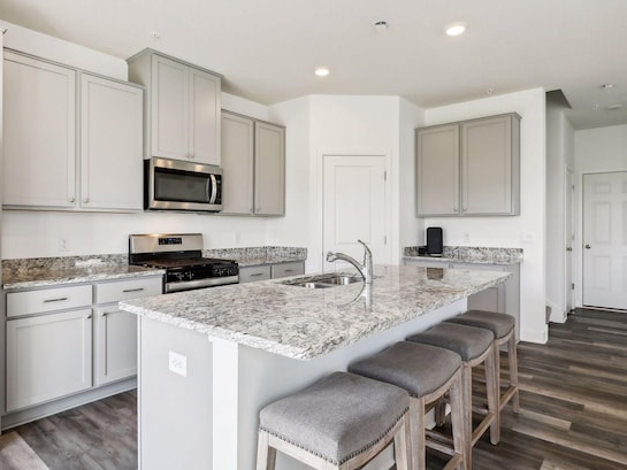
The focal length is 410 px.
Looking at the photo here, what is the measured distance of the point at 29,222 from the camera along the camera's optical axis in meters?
2.89

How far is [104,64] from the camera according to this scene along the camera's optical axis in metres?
3.32

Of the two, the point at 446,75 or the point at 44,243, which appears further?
the point at 446,75

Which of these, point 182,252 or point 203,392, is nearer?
point 203,392

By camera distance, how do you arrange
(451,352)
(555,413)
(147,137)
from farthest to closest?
(147,137) → (555,413) → (451,352)

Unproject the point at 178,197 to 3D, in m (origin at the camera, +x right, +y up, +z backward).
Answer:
(-1.17, 0.33, -3.49)

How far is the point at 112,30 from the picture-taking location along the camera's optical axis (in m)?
2.92

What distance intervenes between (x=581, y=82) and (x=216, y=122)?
3590 millimetres

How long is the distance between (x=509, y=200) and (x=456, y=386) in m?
3.03

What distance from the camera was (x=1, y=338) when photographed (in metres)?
2.31

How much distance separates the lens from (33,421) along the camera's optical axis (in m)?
2.50

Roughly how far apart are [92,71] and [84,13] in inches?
21.3

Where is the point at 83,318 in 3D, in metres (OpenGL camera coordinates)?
(-1.54, -0.56, -2.66)

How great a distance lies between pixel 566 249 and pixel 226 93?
15.6 ft

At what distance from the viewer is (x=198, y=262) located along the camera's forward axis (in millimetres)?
3551

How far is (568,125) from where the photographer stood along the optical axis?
5.74 metres

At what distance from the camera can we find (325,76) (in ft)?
12.9

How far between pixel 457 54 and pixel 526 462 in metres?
3.00

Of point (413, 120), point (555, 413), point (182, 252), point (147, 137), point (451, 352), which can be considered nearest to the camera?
point (451, 352)

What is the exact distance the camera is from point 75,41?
309 cm

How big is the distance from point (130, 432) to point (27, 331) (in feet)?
2.90

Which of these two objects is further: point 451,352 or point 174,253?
point 174,253

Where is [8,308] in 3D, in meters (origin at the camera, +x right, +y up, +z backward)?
(-1.80, -0.44, -2.33)
